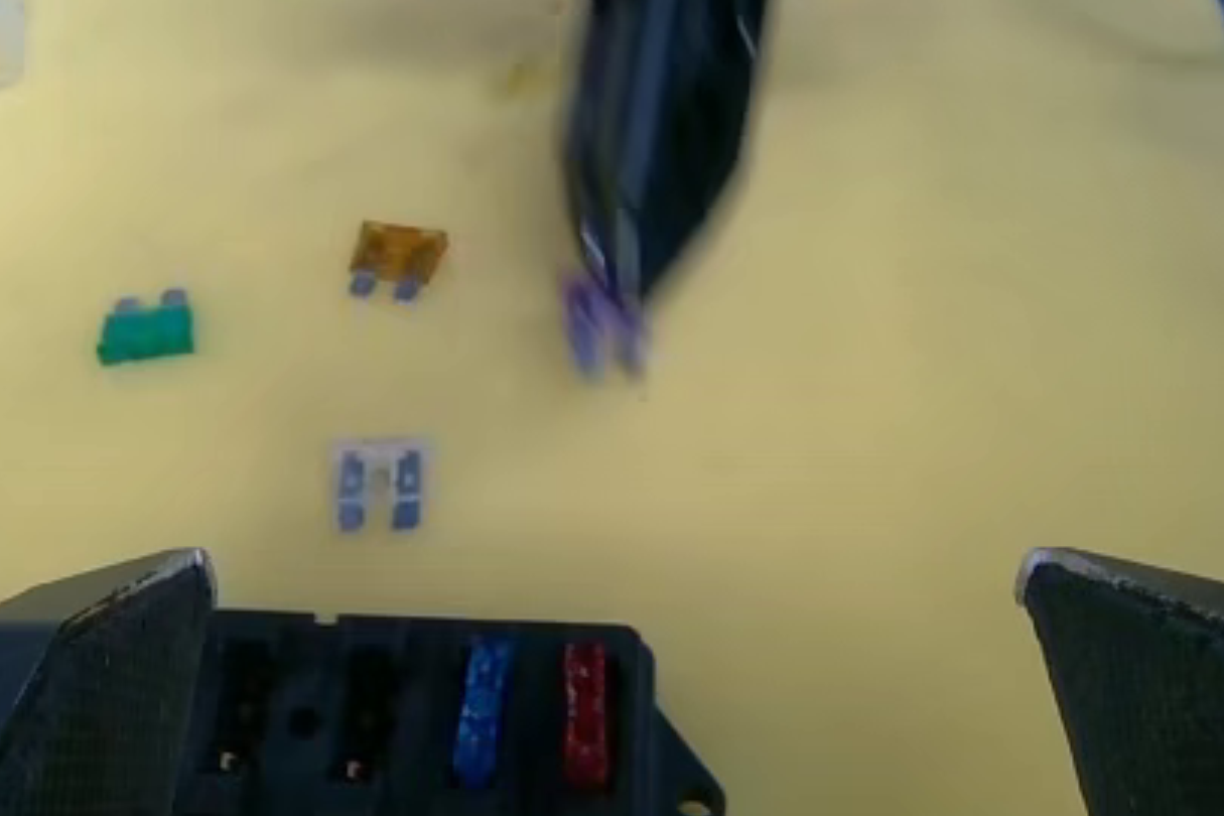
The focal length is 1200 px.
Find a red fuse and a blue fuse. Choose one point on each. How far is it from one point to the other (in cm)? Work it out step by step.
Red fuse: at (584, 663), depth ≈ 15.3 cm
Blue fuse: at (479, 732), depth ≈ 14.9 cm
Difference in the image plane ≈ 1.6 cm
Depth difference = 15.3 - 14.9 = 0.4 cm
Total distance = sqrt(difference in the image plane^2 + depth difference^2) = sqrt(1.6^2 + 0.4^2) = 1.6 cm
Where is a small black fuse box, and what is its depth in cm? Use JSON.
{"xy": [463, 802], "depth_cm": 14.6}
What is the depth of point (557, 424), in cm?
22.3
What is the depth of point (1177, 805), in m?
0.080
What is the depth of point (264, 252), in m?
0.261
